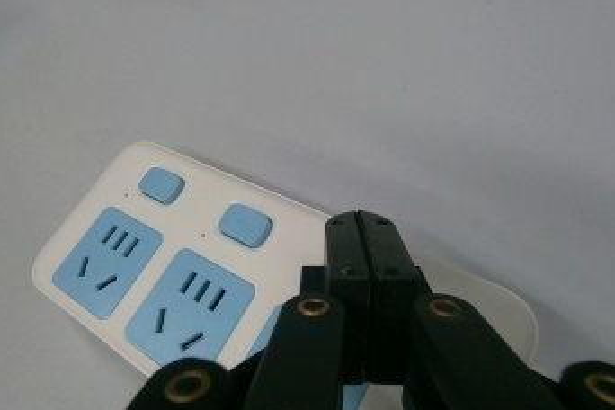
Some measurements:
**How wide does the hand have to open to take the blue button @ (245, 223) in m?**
0.012 m.

